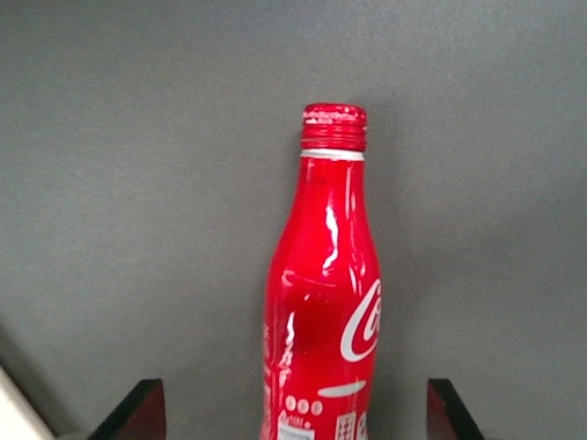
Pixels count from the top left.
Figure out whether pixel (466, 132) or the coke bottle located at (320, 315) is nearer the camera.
the coke bottle located at (320, 315)
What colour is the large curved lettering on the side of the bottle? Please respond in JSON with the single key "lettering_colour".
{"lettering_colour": "white"}
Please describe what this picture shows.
A glossy Coca-Cola bottle lies on a plain grey surface, with the dark tips of a gripper visible at the bottom edge of the image.
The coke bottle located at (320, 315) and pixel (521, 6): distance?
16.7 cm
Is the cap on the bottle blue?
No, the cap is red.
